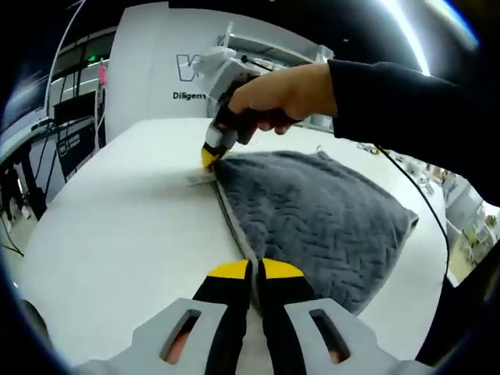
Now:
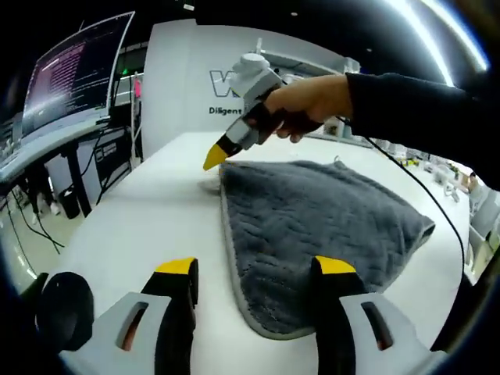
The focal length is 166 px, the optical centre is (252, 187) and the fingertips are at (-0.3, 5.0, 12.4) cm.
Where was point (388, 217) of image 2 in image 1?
[378, 211]
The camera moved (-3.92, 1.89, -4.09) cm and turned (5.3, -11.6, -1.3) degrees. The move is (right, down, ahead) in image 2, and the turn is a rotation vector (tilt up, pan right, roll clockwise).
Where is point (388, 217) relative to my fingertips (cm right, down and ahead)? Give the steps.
Match in image 1: (378, 211)
Lens distortion: too large to triangulate
Depth ≈ 20.3 cm
Right of the camera ≈ 22.6 cm
Down from the camera ≈ 5.1 cm
Offset = (right, down, depth) - fingertips = (22.6, 5.1, 20.3) - (-0.3, 5.0, 12.4) = (22.9, 0.1, 7.9) cm
Between the fingers? no
